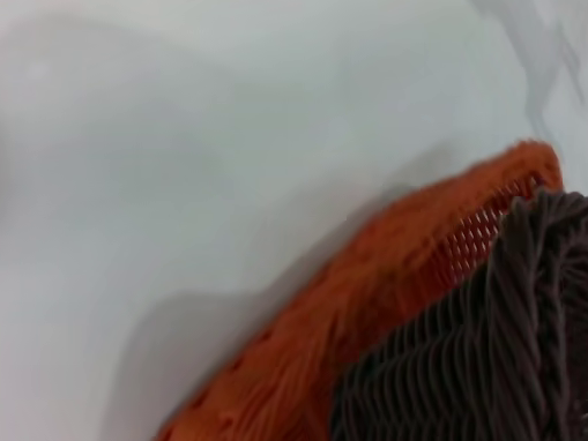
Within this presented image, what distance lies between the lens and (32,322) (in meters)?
0.279

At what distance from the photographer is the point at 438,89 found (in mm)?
461

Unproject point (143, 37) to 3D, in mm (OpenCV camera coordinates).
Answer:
(-64, -78, 304)

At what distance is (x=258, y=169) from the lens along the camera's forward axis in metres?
0.355

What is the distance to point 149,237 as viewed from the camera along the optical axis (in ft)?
1.027

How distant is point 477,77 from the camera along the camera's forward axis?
1.618ft

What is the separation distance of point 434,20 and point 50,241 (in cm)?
28.8

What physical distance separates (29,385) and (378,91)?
0.251m

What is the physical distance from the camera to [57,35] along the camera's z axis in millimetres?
278

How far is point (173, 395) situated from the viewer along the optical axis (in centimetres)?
32.8

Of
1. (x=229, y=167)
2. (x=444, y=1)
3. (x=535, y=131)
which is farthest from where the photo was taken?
(x=535, y=131)

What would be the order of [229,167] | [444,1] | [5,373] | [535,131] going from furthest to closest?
1. [535,131]
2. [444,1]
3. [229,167]
4. [5,373]

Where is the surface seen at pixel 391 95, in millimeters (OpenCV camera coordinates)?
(59, -76, 426)

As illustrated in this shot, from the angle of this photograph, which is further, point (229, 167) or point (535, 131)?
point (535, 131)

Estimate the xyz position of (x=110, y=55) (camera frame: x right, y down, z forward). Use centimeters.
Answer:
(-7.6, -6.8, 29.4)

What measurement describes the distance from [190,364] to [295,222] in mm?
94

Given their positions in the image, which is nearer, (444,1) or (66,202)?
(66,202)

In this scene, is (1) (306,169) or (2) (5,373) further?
(1) (306,169)

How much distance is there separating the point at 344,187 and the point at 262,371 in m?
0.142

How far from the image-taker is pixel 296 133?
37.2cm

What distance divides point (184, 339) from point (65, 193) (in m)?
0.090

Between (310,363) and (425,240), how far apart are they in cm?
8.8

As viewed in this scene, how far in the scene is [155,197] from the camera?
12.35 inches
